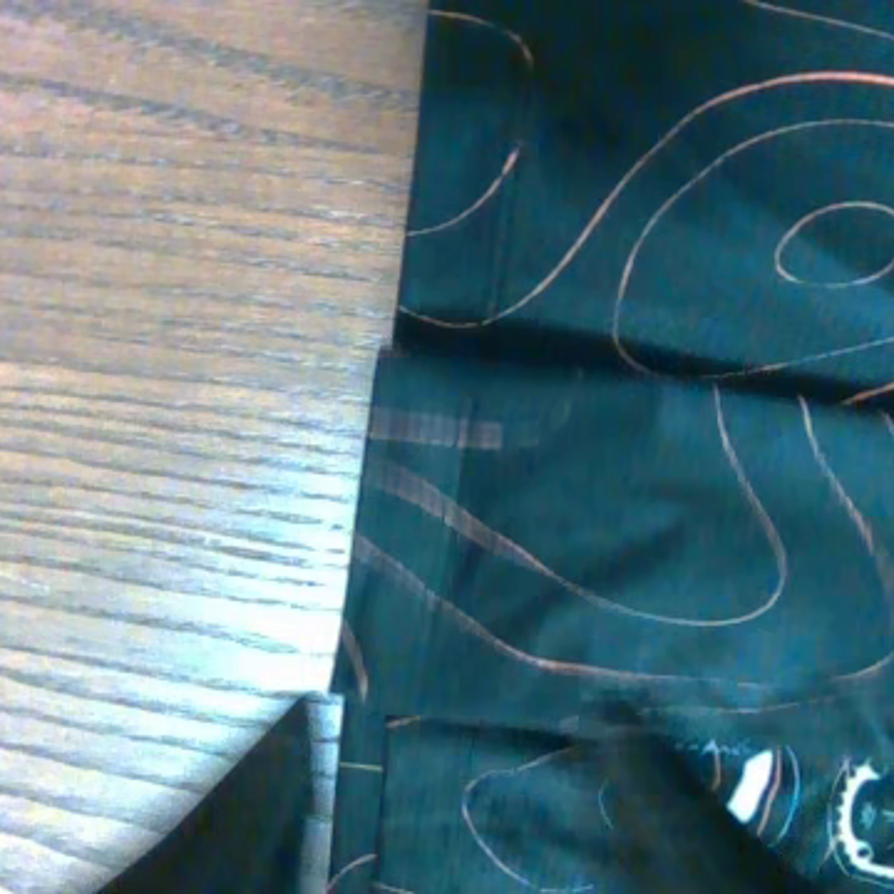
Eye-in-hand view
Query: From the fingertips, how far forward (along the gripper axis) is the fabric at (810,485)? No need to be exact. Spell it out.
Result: three inches
